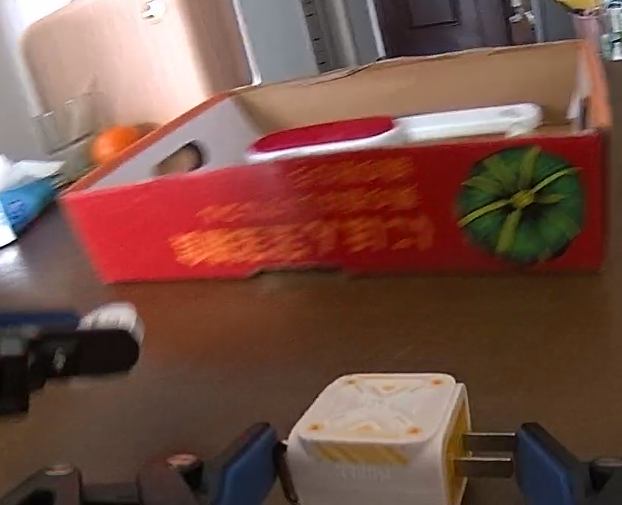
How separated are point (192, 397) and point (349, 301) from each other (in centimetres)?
8.8

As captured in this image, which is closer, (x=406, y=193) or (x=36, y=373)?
(x=36, y=373)

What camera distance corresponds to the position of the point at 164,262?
34.0cm

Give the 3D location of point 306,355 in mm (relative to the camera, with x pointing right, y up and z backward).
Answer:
(-2, -45, -244)

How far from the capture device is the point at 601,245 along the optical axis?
226 mm

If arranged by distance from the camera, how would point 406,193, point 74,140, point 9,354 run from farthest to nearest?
point 74,140, point 406,193, point 9,354

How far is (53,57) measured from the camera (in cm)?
69.5

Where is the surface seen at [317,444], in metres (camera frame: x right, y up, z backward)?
(0.001, -0.041, -0.117)

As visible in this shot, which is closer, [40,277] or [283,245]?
[283,245]

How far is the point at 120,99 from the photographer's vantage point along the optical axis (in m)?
0.702

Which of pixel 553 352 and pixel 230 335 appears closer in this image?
pixel 553 352

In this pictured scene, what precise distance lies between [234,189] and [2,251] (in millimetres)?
395

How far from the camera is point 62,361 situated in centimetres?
15.9

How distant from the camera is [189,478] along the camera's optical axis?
0.316 ft

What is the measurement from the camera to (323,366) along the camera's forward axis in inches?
9.26

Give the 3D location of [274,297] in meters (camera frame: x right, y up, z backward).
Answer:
(-0.019, -0.023, -0.295)

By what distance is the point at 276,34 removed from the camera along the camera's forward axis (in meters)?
3.136

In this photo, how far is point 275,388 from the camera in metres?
0.231

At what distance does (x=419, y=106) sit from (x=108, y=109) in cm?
45.4

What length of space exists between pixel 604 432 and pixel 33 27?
31.97 inches

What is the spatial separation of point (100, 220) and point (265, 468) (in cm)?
26.2

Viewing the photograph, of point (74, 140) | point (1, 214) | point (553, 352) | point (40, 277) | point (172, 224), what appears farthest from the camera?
point (74, 140)

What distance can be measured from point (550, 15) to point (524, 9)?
111.6 cm
